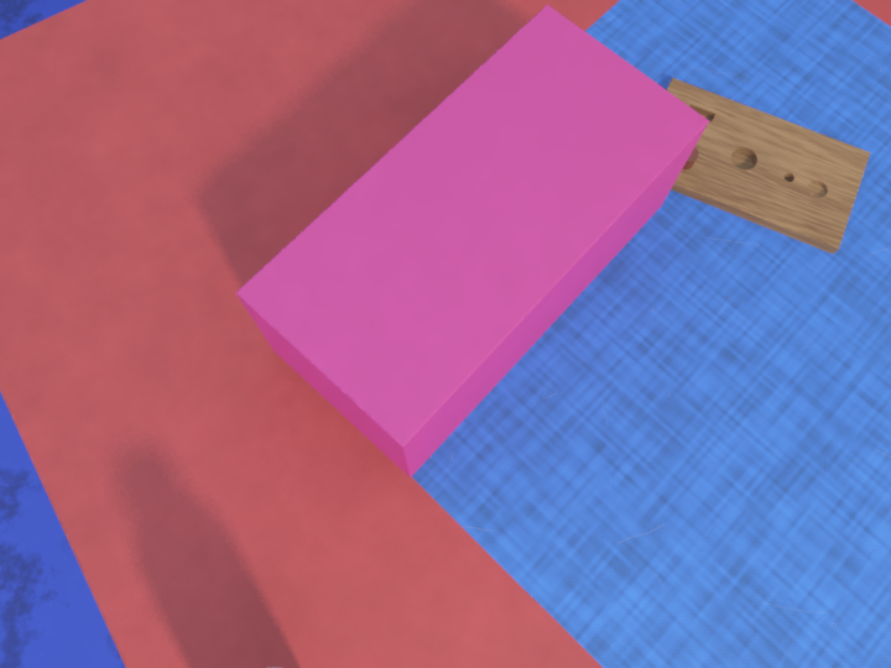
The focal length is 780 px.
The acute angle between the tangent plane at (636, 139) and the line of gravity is 90°.
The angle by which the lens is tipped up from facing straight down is 19°.
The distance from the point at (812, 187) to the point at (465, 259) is 25 cm.
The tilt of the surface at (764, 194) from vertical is 90°.
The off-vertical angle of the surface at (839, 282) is 90°.
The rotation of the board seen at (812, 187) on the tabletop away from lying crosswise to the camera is 25°.
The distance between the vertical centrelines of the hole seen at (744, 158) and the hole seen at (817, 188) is 5 cm.
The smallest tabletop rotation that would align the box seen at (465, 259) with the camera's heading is 41°.
